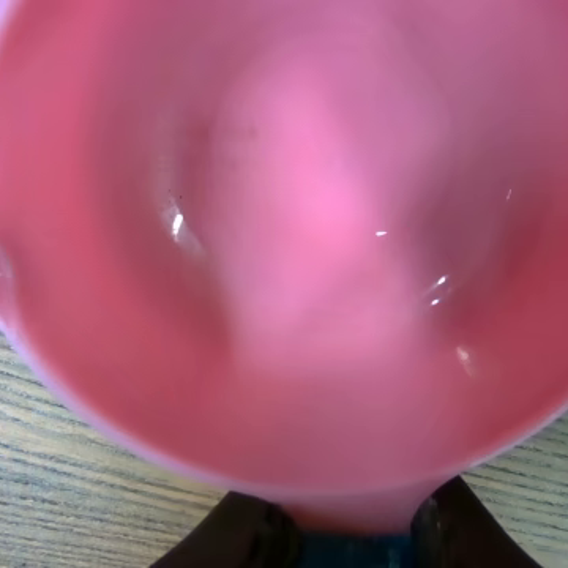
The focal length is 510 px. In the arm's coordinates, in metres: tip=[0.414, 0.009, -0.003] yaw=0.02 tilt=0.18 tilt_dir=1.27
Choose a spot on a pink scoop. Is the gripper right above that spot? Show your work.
Pink scoop: pixel (327, 251)
Going straight down, the gripper lands at: (355, 466)
Error right in the image ≈ -0.004 m
Error up in the image ≈ 0.039 m
Image right, in the arm's axes = (cos(yaw), sin(yaw)) = (cos(0.02), sin(0.02)) = (1.000, 0.020)
Image up, in the arm's axes = (-sin(yaw), cos(yaw)) = (-0.020, 1.000)
Move = error right × image right + error up × image up = -0.004 × (1.000, 0.020) + 0.039 × (-0.020, 1.000) = (-0.005, 0.039) m
Target = tip + move = (0.414, 0.009) + (-0.005, 0.039) = (0.409, 0.048) m
Distance to move = √((-0.005)² + 0.039²) = 0.039 m
Lined up (within 0.02 m)? 0.039 ≥ 0.02, so no
